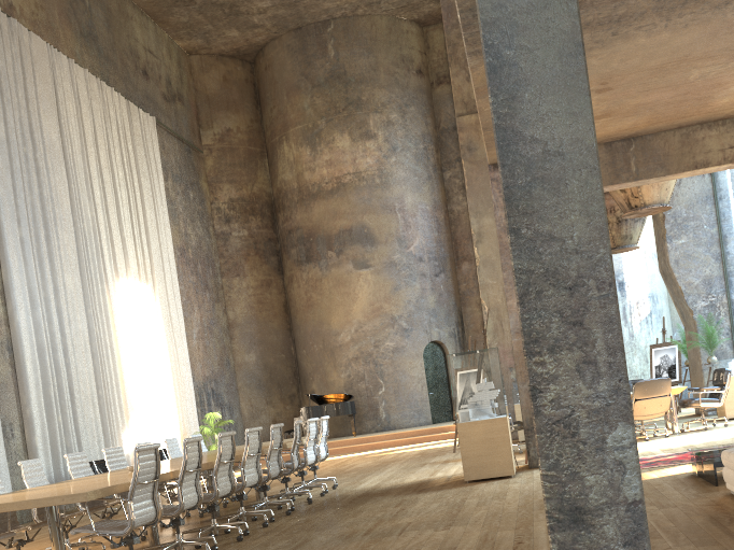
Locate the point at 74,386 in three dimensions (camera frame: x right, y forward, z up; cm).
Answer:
(-520, 1664, -197)

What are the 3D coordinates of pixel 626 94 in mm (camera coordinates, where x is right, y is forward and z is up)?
(2647, 10197, 1802)

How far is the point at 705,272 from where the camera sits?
17.9m

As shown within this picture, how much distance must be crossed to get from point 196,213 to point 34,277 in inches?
395

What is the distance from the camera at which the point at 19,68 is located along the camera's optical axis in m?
17.2

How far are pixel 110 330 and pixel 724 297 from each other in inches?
461

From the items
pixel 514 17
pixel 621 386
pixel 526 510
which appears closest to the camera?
pixel 621 386

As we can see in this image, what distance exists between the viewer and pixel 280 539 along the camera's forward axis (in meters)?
8.17

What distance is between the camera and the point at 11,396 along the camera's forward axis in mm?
14955

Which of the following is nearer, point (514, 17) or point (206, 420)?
point (514, 17)

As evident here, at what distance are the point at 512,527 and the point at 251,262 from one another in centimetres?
2116

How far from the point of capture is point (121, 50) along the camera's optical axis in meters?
22.8

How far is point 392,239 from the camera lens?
26334 mm

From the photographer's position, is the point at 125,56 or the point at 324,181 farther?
the point at 324,181

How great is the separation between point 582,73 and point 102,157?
668 inches

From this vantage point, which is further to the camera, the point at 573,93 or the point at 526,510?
the point at 526,510

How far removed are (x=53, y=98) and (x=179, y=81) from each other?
27.9 feet

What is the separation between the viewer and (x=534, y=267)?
14.5 feet

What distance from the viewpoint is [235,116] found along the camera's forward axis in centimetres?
2823

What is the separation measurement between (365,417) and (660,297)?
8562 millimetres

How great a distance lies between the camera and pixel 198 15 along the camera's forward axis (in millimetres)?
25553

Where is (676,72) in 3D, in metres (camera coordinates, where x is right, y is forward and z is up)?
(2.99, 9.73, 1.91)

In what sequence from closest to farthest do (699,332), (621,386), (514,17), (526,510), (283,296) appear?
(621,386), (514,17), (526,510), (699,332), (283,296)
